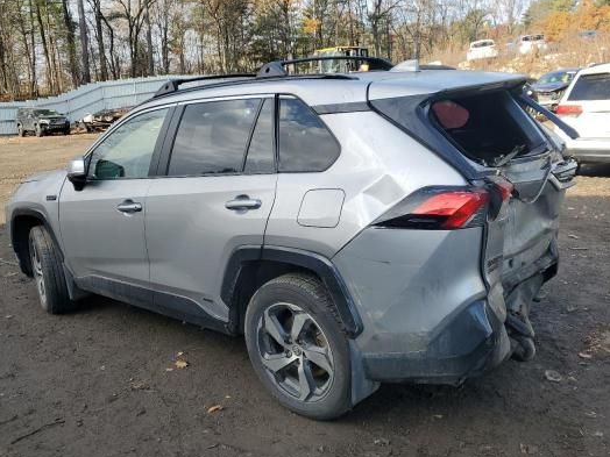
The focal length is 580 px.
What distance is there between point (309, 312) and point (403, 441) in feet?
2.62

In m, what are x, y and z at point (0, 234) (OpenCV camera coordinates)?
(-4.32, 0.08, 8.21)

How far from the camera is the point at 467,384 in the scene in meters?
3.43

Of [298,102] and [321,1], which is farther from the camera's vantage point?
[321,1]

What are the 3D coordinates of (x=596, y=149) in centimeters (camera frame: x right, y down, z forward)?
(454, -123, 916)

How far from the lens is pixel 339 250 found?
8.90 feet

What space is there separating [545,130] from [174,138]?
2.37 metres

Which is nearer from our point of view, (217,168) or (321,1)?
(217,168)

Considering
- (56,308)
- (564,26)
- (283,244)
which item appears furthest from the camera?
(564,26)

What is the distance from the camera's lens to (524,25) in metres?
64.4

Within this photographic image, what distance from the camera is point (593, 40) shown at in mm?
32934

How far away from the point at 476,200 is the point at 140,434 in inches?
81.7

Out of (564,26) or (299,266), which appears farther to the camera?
(564,26)

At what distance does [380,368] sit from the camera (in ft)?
9.01

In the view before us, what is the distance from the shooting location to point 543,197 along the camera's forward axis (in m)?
3.39

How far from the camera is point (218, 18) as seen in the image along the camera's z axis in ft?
159

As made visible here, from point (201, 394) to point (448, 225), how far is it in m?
1.83

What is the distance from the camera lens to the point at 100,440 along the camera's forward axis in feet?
9.86

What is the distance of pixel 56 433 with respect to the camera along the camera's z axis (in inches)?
122

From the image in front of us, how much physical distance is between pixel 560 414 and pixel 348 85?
2.05 metres

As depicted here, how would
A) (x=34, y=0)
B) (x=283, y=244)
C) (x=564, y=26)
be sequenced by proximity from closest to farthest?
(x=283, y=244), (x=34, y=0), (x=564, y=26)

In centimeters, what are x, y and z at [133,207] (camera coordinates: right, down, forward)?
(-112, -14, 379)

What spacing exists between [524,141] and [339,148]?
1368mm
